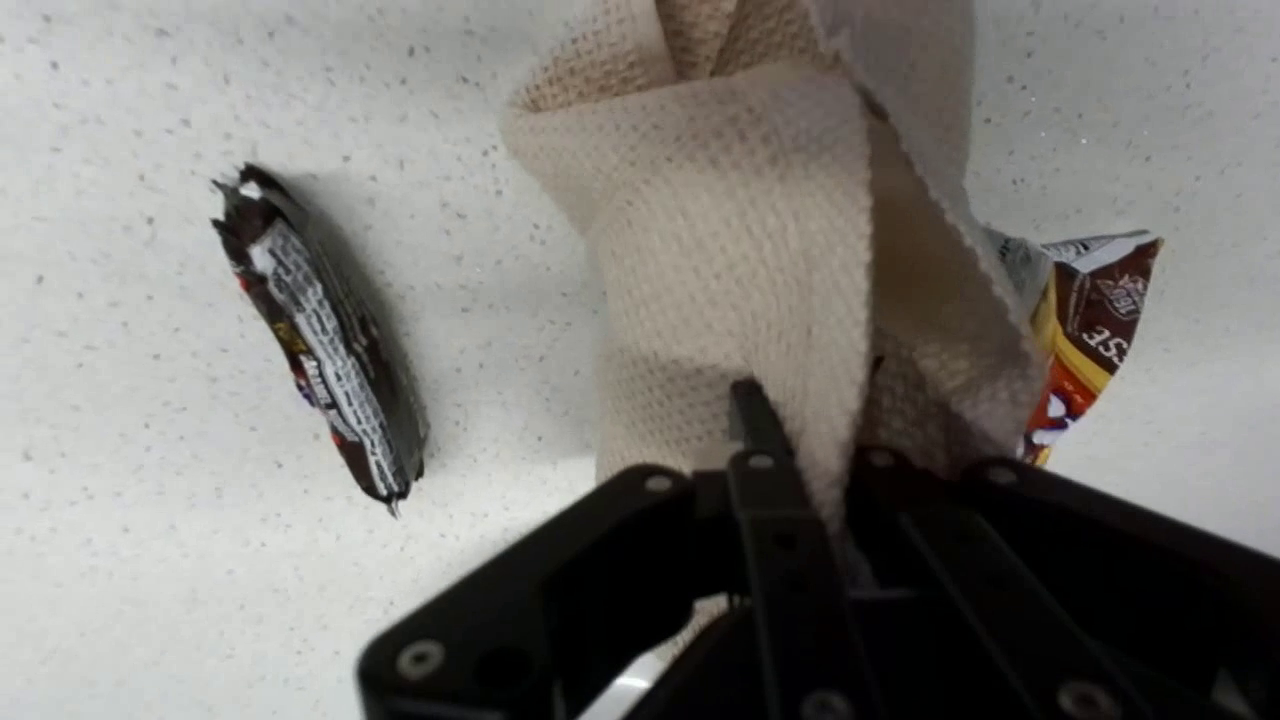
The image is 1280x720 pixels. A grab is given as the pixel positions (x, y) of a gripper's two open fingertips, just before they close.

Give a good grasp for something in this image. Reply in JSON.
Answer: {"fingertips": [[259, 358], [406, 317]]}

